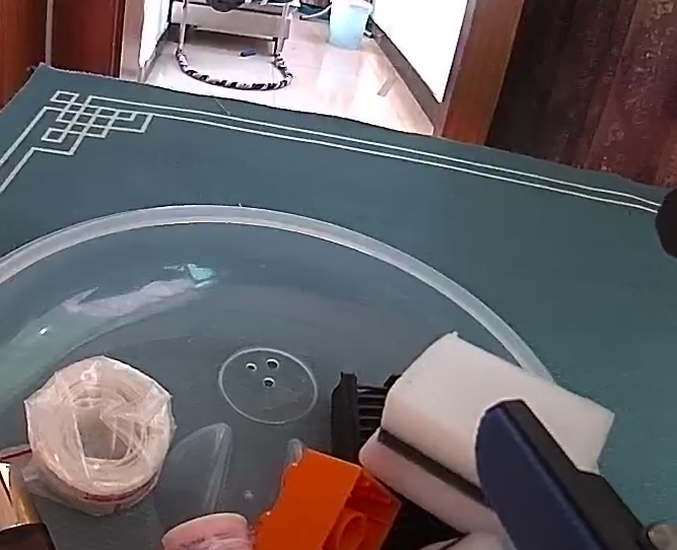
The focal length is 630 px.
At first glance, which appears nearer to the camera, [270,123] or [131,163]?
[131,163]

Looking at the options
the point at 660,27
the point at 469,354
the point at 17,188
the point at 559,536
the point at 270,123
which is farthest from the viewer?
the point at 660,27

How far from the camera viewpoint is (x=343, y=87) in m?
2.997

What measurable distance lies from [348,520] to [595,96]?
2.221ft

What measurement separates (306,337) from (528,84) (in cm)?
73.7

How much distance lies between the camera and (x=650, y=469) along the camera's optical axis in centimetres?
24.4

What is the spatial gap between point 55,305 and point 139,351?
35 millimetres

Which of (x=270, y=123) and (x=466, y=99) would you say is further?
(x=466, y=99)

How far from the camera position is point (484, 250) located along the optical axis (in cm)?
35.5

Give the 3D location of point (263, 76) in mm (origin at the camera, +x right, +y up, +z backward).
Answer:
(-345, 954, -2880)

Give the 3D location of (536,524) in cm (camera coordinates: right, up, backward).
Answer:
(3.3, -4.0, -9.2)

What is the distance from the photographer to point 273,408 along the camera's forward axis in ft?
0.721

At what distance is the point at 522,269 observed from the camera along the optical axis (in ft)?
1.142

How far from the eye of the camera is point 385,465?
0.166 meters

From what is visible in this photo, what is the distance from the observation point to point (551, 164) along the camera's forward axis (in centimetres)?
47.9

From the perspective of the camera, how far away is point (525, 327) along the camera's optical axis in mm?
304

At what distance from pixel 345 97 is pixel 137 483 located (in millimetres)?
2883

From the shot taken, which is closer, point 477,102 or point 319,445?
point 319,445

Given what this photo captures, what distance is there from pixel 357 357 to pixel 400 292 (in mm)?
30

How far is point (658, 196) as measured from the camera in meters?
0.491

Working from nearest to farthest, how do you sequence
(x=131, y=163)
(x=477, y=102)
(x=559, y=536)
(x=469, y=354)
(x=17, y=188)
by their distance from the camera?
(x=559, y=536) < (x=469, y=354) < (x=17, y=188) < (x=131, y=163) < (x=477, y=102)

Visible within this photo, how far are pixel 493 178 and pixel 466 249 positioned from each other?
0.108 m

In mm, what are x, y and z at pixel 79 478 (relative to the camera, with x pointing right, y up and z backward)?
(-62, -52, -139)
